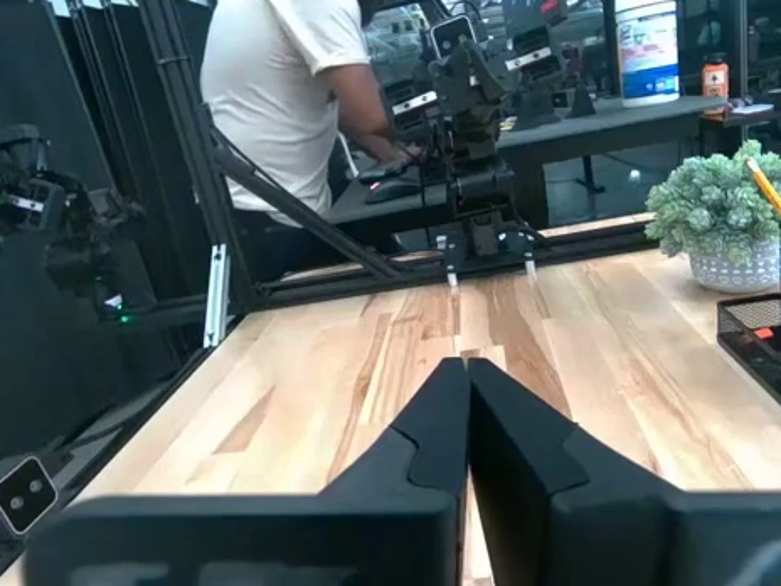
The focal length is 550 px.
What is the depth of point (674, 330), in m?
0.50
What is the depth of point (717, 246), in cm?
50.8
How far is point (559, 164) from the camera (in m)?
1.03
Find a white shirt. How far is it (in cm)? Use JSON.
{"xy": [270, 22], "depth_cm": 105.6}
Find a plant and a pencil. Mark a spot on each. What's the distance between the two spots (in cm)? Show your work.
Plant: at (716, 216), depth ≈ 50.2 cm
Pencil: at (771, 196), depth ≈ 46.0 cm
Offset across the image ≈ 2.7 cm
Depth offset = 50.2 - 46.0 = 4.2 cm
Total distance = √(offset across the image² + depth offset²) = √(2.7² + 4.2²) = 5.0 cm
